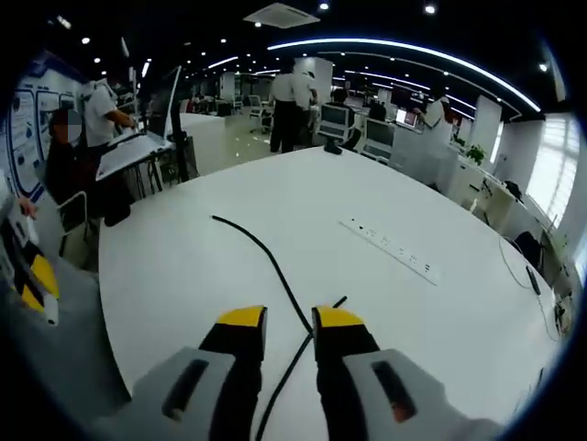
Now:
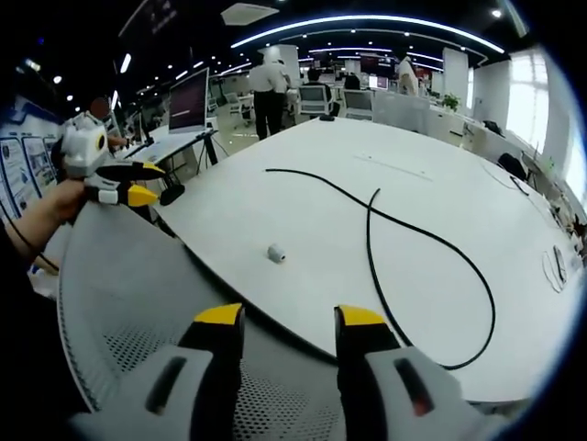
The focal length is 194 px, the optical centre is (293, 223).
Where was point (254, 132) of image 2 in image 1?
[268, 141]
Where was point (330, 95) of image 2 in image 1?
[353, 120]
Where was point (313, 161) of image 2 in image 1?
[279, 217]
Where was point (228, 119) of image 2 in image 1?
[247, 121]
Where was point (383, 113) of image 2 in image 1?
[403, 153]
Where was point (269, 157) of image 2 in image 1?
[233, 192]
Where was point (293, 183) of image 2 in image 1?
[232, 251]
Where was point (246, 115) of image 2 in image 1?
[265, 121]
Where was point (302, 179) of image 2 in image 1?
[246, 246]
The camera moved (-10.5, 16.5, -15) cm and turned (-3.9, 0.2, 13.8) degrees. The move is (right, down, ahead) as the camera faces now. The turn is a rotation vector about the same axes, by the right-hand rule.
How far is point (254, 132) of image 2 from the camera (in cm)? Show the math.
Same point in image 1: (268, 141)
Lens distortion: too large to triangulate
Depth ≈ 365.8 cm
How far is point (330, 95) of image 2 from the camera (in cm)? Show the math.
Same point in image 1: (353, 120)
Lens distortion: too large to triangulate
Depth ≈ 237.8 cm
